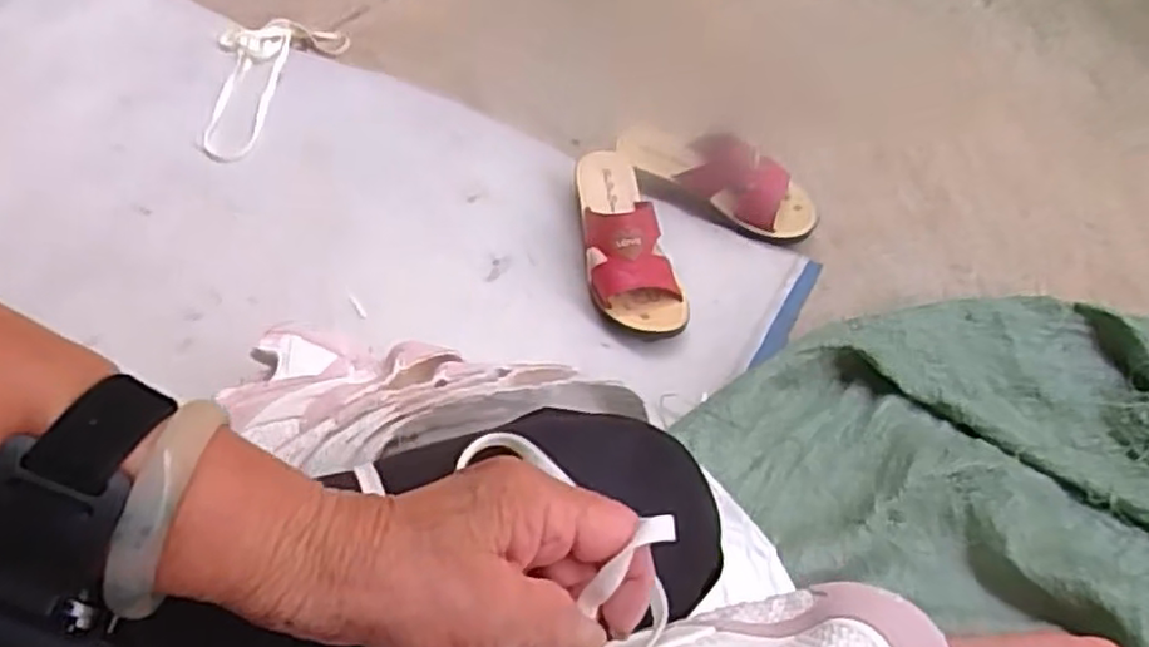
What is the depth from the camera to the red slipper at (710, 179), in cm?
93.3
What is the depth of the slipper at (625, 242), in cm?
87.7
